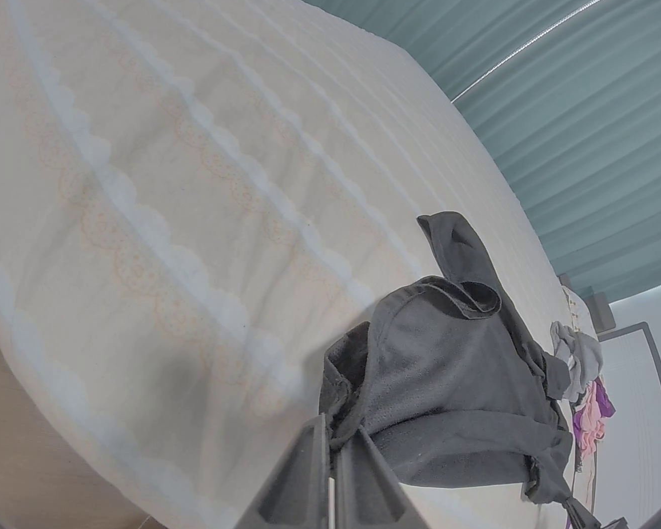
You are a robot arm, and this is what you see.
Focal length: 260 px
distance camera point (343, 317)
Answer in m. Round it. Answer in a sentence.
Point (343, 317) is at a depth of 0.16 meters.
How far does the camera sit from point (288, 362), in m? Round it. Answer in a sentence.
Along the camera's viewing axis, point (288, 362) is 0.12 meters out.
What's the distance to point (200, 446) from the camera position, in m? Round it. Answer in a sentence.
Relative to the camera, point (200, 446) sits at a depth of 0.09 meters.
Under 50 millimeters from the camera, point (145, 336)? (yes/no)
No.
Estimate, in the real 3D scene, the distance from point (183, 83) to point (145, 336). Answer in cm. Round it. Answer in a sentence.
In the real scene, point (183, 83) and point (145, 336) are separated by 17 centimeters, point to point.
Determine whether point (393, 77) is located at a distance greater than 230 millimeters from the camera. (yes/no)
Yes.
